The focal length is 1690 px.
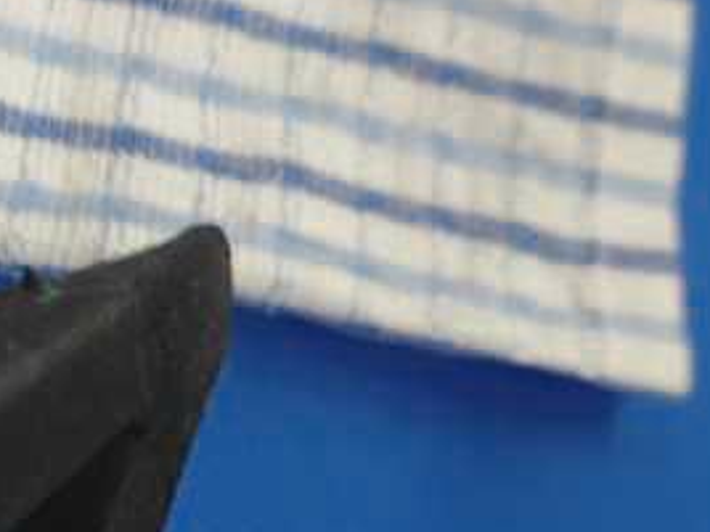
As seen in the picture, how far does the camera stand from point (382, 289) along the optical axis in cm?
26.4

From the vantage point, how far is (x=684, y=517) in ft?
0.97

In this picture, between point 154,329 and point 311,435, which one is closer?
point 154,329

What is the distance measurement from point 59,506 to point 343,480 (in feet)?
0.45

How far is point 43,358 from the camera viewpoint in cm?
12.4

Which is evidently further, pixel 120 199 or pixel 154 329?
pixel 120 199

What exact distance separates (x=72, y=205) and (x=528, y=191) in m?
0.08

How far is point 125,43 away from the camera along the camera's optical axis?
0.26 m

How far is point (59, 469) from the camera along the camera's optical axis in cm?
12.6

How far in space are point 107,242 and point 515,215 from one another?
0.07m

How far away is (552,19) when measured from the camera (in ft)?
0.95

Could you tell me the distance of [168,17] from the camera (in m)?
0.27

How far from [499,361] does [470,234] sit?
2.7 cm

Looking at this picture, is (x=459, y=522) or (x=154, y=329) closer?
(x=154, y=329)

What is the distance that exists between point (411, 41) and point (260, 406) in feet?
0.22

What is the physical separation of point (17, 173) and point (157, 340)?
116mm

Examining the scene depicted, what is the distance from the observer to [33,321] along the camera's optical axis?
133mm

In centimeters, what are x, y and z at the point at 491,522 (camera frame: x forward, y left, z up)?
(28.4, -2.3, -4.3)

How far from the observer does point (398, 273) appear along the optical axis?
0.27 metres

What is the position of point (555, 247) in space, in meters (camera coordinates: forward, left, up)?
(0.280, -0.033, 0.003)

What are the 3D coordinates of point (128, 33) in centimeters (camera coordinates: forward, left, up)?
(26.3, 3.5, 3.6)
